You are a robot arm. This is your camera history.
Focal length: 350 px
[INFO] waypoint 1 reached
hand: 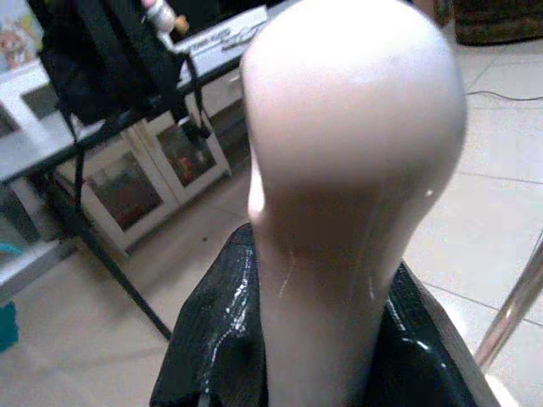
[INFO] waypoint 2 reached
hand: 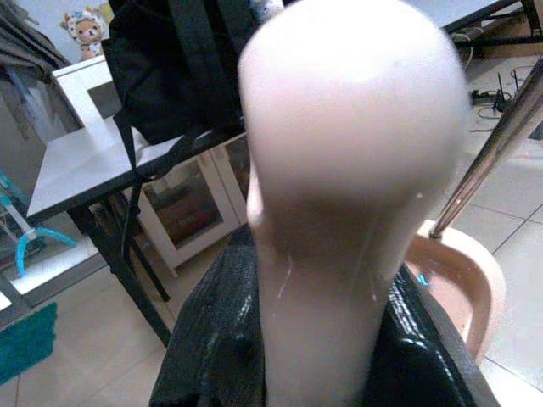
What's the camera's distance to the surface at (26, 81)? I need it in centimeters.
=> 115.9 cm
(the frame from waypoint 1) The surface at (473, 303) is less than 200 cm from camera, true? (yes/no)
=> yes
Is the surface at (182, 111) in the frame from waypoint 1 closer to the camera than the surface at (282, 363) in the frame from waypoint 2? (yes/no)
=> no
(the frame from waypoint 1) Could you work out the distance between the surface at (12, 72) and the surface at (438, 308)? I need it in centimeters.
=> 138.0 cm
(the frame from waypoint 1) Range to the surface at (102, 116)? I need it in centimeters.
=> 72.3 cm
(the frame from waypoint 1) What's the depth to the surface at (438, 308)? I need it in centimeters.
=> 6.4 cm
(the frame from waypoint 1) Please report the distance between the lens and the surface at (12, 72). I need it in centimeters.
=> 106.5 cm
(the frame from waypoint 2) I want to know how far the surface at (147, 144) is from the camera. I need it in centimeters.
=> 58.4 cm
